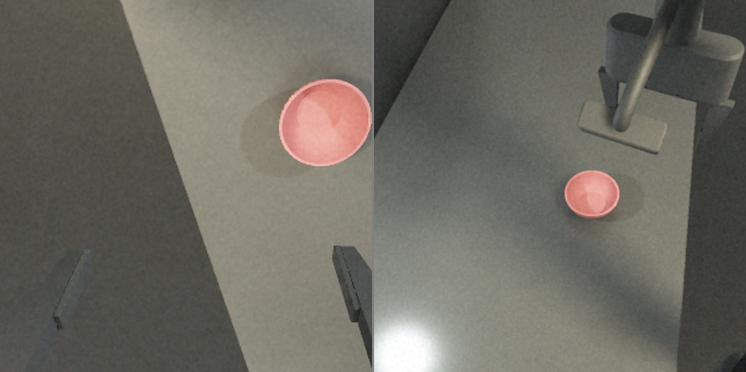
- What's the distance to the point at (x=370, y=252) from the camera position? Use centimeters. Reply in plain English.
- In this image, the depth of the point at (x=370, y=252) is roughly 51.9 centimeters.
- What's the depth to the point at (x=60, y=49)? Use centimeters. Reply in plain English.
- From the lens, the point at (x=60, y=49) is about 138.4 centimeters away.
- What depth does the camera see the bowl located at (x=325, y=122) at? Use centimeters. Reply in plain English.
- The bowl located at (x=325, y=122) has a depth from the camera of 42.5 centimeters.
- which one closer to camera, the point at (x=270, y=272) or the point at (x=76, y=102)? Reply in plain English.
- Depth-wise, of the point at (x=270, y=272) and the point at (x=76, y=102), the nearer is the point at (x=270, y=272).
